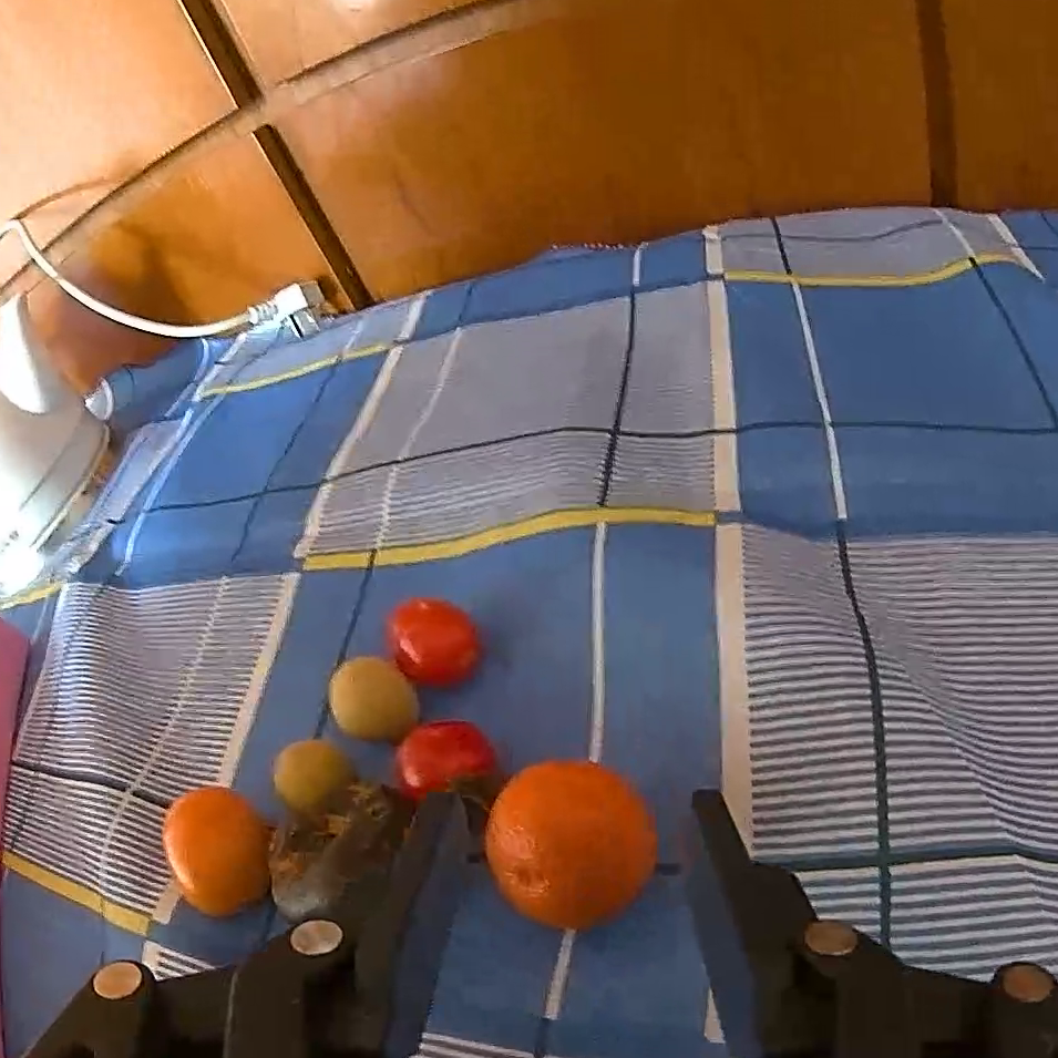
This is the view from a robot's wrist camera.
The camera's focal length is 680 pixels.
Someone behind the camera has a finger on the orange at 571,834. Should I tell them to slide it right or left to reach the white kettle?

Left

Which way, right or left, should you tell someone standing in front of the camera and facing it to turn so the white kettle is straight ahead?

Right

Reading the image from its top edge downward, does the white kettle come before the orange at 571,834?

Yes

